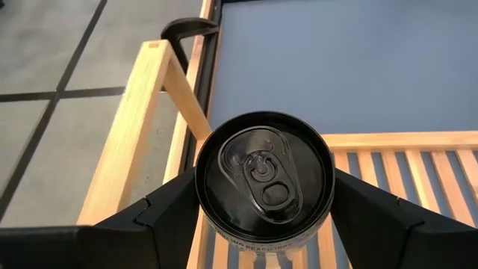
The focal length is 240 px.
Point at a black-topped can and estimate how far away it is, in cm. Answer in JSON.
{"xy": [266, 178], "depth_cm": 9.3}
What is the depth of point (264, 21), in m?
0.45
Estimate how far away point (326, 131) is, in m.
0.31
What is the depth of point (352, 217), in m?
0.08
